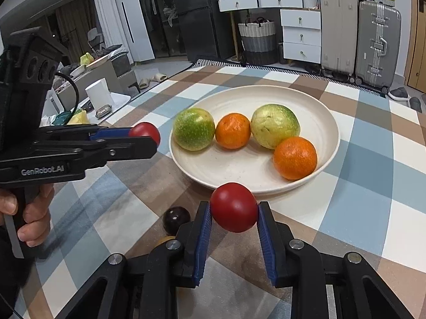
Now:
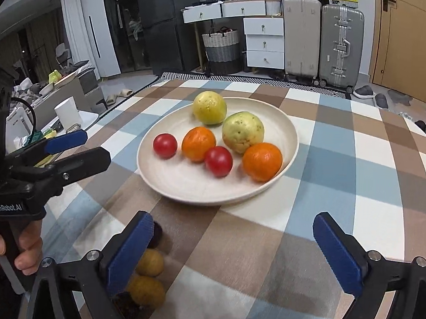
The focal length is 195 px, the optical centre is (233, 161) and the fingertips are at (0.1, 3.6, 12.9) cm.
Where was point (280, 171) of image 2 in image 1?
[319, 167]
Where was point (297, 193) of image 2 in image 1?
[334, 191]
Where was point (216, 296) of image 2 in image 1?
[240, 292]
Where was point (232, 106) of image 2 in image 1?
[270, 95]
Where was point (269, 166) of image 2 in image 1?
[305, 161]
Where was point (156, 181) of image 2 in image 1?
[188, 166]
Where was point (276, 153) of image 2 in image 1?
[311, 149]
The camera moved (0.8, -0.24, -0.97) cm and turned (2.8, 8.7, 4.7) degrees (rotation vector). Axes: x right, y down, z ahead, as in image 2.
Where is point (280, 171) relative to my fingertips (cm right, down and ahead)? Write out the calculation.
Match in image 1: (319, 167)
Lens distortion: small
Without the rotation = (319, 167) rotated by (-2.8, -8.7, -4.7) degrees = (286, 170)
Shift in x = 286 − 280 = 6 px, too small to triangulate
Estimated depth ≈ 18.4 cm
Right of the camera ≈ 4.6 cm
Down from the camera ≈ 1.0 cm
From the fingertips = (right, down, depth) − fingertips = (4.6, 1.0, 18.4) − (0.1, 3.6, 12.9) = (4.5, -2.6, 5.5) cm
Between the fingers? no
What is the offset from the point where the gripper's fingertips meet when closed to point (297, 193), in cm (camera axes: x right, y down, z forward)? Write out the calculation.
Match in image 1: (334, 191)
Lens distortion: too large to triangulate
Estimated depth ≈ 18.9 cm
Right of the camera ≈ 6.5 cm
Down from the camera ≈ 3.3 cm
From the fingertips = (right, down, depth) − fingertips = (6.5, 3.3, 18.9) − (0.1, 3.6, 12.9) = (6.4, -0.3, 6.0) cm
Between the fingers? no
